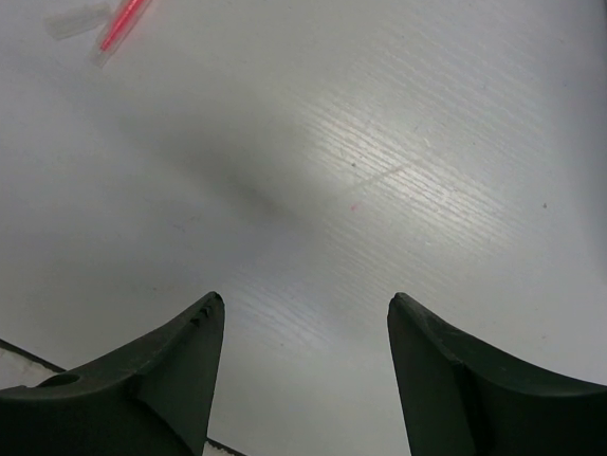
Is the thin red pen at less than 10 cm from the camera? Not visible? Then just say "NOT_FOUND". no
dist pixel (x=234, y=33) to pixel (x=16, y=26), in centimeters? 11.3
